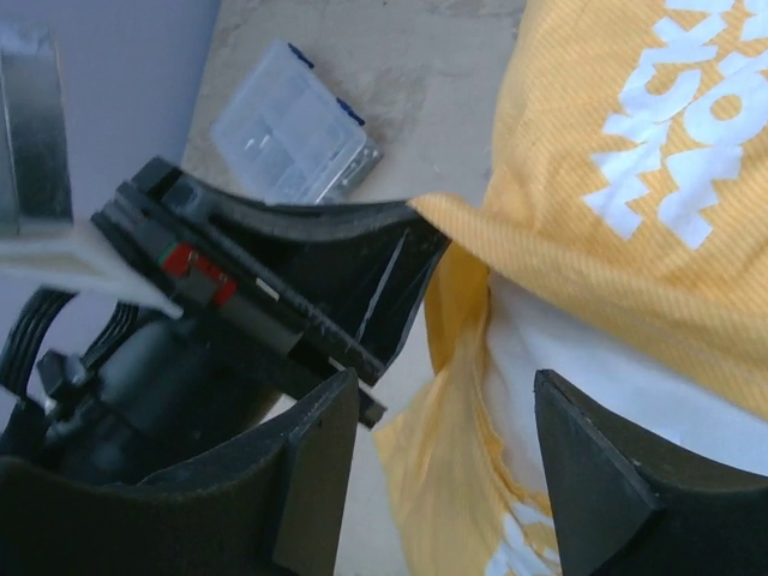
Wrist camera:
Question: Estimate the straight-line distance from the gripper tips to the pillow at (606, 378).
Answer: approx. 6.2 centimeters

